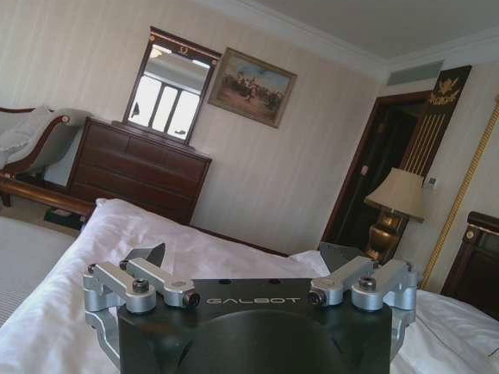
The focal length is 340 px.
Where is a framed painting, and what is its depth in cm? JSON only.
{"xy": [252, 89], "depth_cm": 348.9}
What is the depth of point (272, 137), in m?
3.604
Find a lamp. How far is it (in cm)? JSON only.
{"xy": [398, 195], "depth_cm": 240.8}
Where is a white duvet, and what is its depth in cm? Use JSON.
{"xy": [46, 337], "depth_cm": 63.5}
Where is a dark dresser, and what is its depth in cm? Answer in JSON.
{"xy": [122, 162], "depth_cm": 297.2}
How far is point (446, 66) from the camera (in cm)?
278.4
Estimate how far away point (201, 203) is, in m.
3.599
